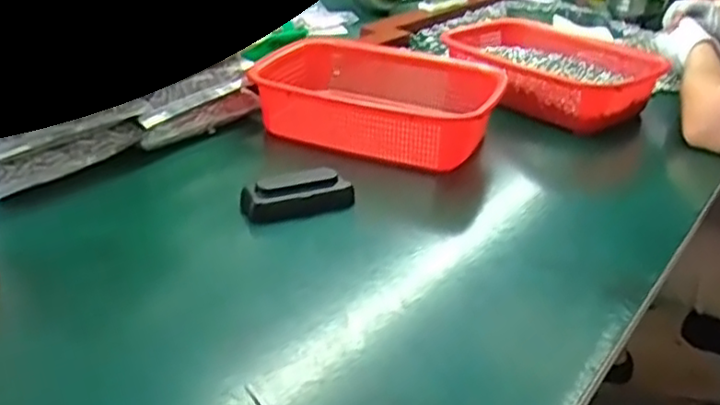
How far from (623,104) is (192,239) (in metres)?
0.553

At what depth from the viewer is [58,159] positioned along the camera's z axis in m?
0.665

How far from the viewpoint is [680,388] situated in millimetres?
1388

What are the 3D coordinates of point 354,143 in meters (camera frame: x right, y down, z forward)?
(-0.007, -0.066, 0.764)

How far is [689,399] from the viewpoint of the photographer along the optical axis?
1386 mm

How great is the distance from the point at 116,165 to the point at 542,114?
52.5cm

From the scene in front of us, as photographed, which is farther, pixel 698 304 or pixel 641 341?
pixel 641 341

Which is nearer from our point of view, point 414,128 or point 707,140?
point 414,128

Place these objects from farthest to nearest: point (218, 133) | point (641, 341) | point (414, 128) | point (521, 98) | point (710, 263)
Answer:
point (641, 341) > point (710, 263) > point (521, 98) > point (218, 133) > point (414, 128)

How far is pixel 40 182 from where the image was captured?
0.655 meters

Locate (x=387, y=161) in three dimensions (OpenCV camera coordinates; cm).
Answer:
(3.0, -4.6, 76.4)

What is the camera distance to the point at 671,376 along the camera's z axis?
1383 mm

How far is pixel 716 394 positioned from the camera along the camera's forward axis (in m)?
1.371

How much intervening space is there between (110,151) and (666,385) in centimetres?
119.4

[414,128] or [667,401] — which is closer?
[414,128]

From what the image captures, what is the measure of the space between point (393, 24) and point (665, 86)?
438mm

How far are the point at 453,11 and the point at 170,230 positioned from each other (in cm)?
76.8

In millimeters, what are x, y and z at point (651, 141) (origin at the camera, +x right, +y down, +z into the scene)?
(440, -92, 1039)

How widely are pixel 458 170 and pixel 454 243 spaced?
1.029ft

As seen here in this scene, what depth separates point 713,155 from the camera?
0.836m

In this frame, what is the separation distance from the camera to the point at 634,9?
1.318 m

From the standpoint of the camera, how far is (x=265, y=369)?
767 mm

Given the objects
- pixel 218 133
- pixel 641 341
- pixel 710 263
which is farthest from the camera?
pixel 641 341
